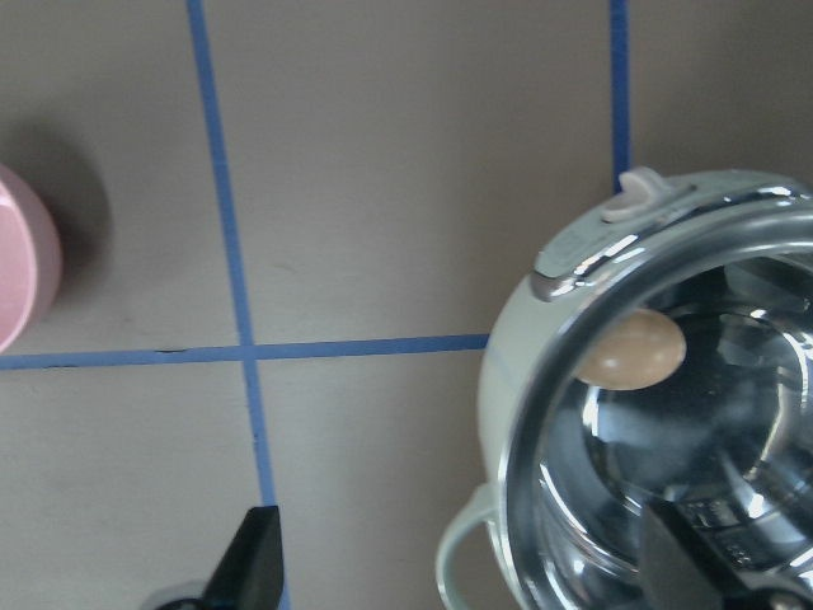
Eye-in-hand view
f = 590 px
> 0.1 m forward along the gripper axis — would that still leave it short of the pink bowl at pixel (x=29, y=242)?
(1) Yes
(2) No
1
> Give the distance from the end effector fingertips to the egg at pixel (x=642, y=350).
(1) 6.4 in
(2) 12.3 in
1
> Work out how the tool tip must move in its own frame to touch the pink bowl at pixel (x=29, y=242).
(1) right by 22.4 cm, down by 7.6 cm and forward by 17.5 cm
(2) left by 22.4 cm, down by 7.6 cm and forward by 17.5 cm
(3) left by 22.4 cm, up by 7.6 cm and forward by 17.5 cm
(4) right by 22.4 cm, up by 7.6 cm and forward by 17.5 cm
3
